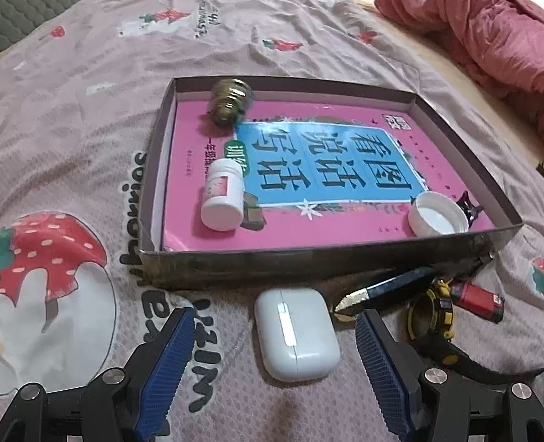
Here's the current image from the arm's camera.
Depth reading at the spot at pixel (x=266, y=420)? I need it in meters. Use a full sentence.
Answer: The depth of the spot at pixel (x=266, y=420) is 0.139 meters.
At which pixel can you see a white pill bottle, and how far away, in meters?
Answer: (x=223, y=201), 0.187 meters
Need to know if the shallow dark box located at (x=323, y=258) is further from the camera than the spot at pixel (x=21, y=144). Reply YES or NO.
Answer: NO
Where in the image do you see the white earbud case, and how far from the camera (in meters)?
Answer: (x=295, y=333), 0.161 meters
